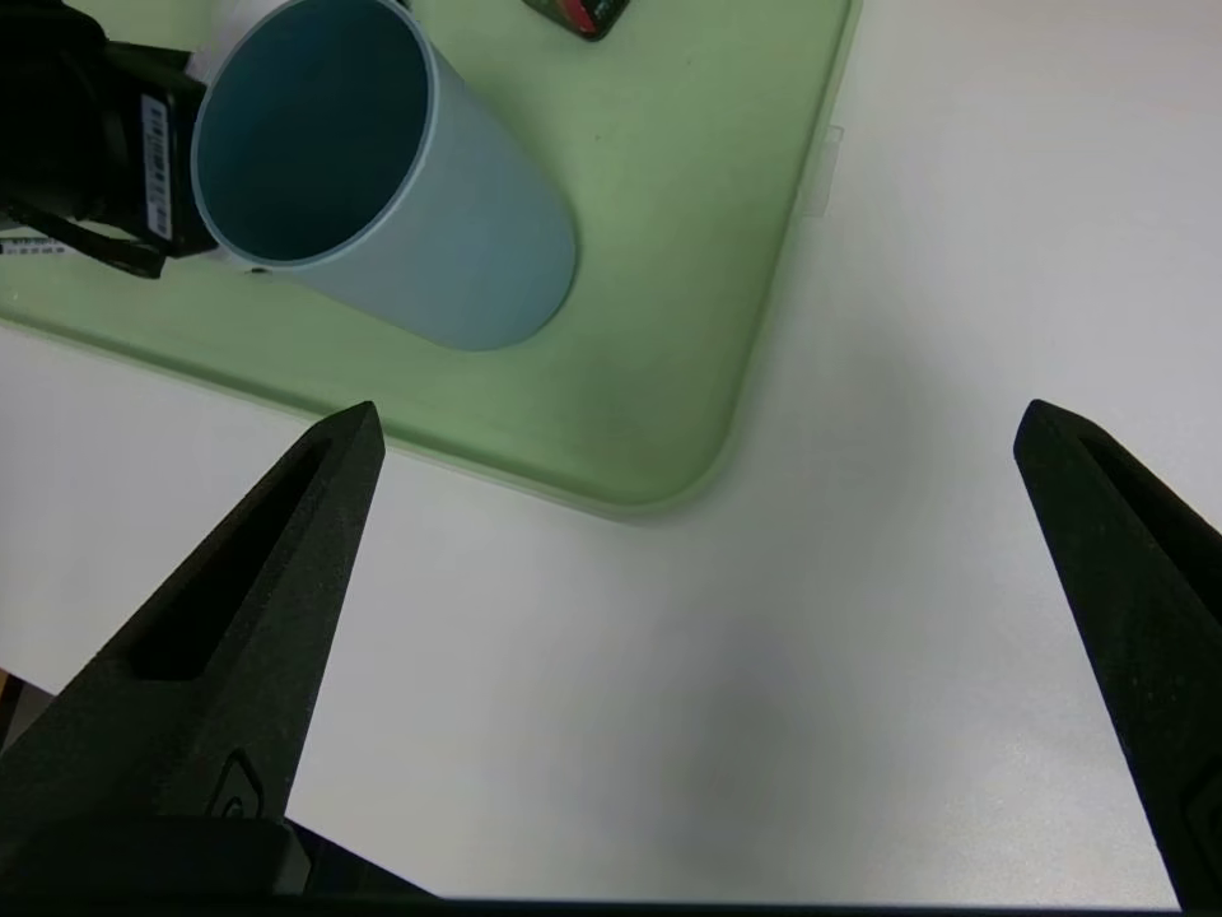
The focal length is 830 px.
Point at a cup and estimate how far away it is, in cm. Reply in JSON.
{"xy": [316, 84], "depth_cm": 22.5}
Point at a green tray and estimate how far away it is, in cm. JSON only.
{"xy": [666, 119], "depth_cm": 28.5}
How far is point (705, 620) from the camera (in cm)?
26.2
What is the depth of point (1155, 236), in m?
0.235
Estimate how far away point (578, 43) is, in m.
0.298
